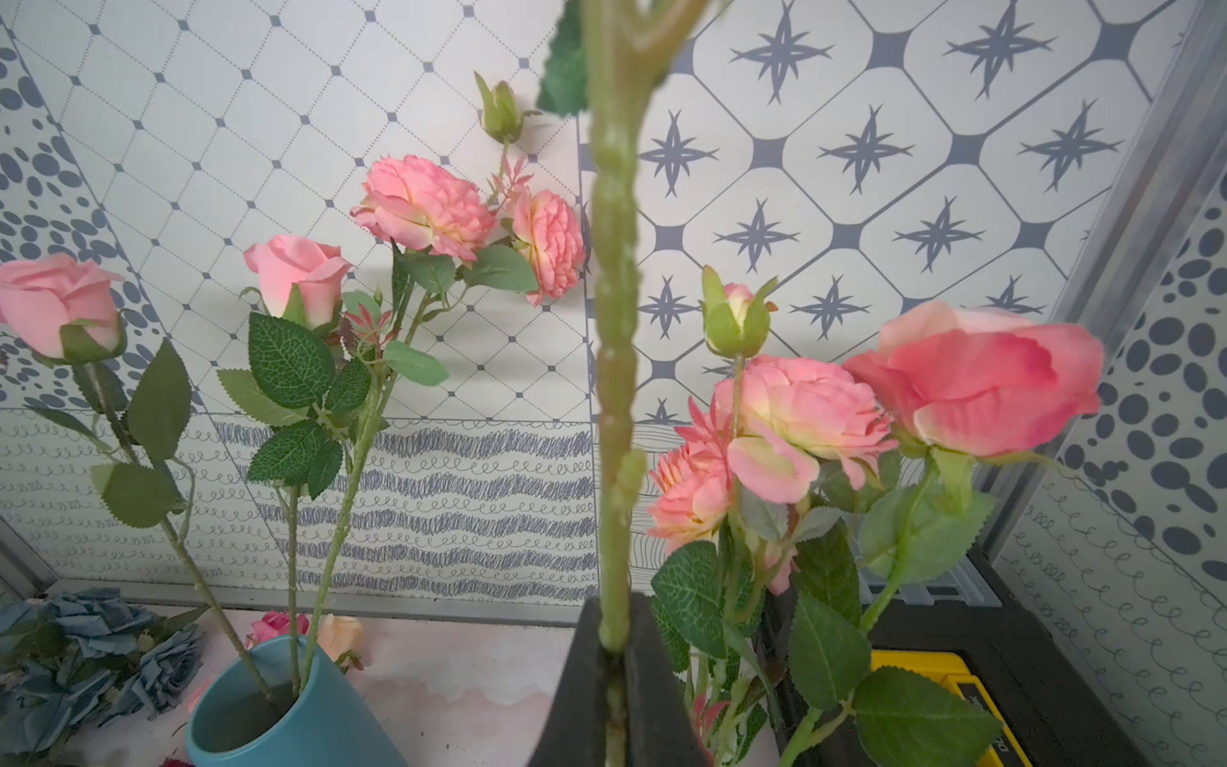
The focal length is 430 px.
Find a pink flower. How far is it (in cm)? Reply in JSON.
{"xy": [424, 209], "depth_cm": 22.8}
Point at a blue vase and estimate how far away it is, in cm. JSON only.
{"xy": [326, 733], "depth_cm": 28.1}
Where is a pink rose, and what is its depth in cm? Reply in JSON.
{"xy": [981, 379], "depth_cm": 15.2}
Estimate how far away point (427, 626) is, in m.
0.531
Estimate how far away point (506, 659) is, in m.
0.496
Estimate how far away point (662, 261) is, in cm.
35.3
